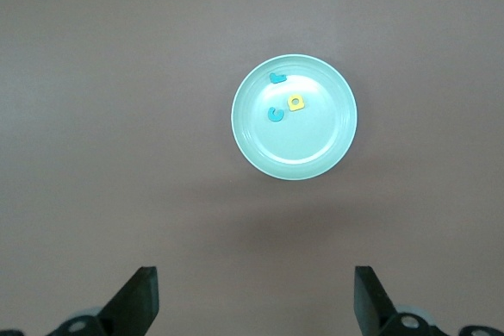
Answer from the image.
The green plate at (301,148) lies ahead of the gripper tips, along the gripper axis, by 391 mm.
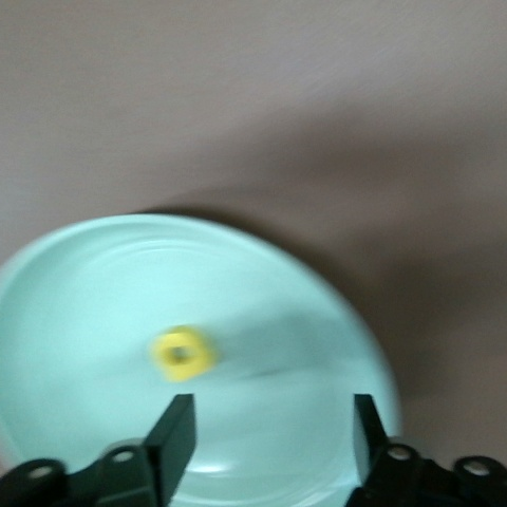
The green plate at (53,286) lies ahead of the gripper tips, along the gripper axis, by 29 mm.
